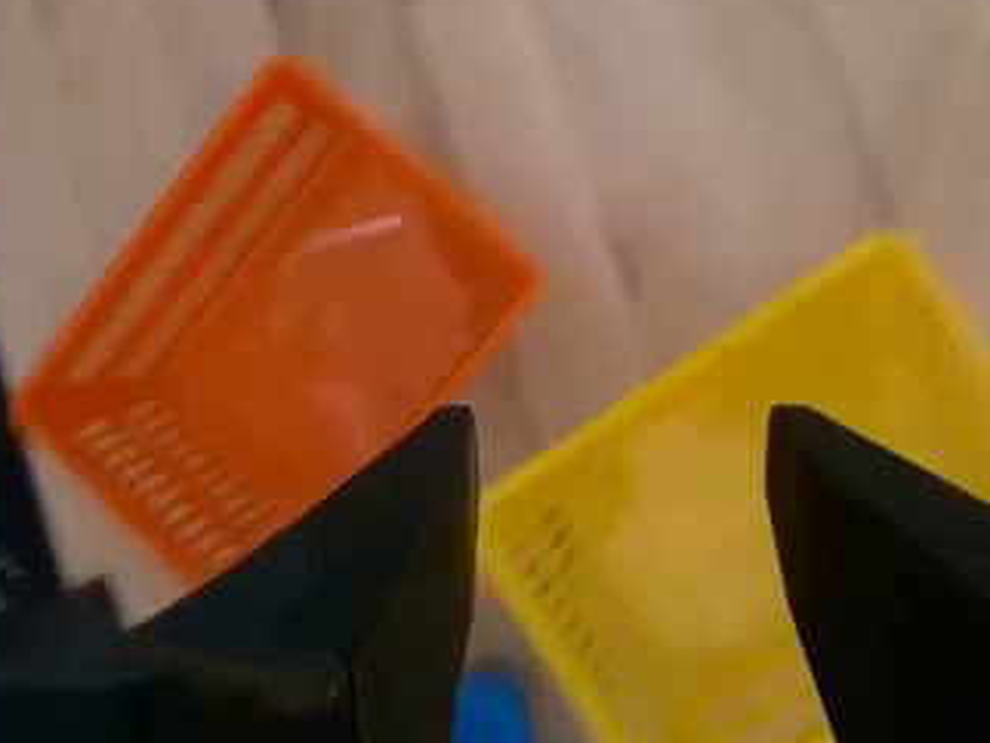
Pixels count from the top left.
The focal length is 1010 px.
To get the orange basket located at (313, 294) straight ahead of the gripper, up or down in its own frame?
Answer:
Go down.
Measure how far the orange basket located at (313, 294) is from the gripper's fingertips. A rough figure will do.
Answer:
Around 11 inches.
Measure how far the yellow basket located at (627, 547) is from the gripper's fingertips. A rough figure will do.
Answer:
Around 10 inches.
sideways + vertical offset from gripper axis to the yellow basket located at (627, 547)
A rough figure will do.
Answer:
1 inch right and 6 inches down.
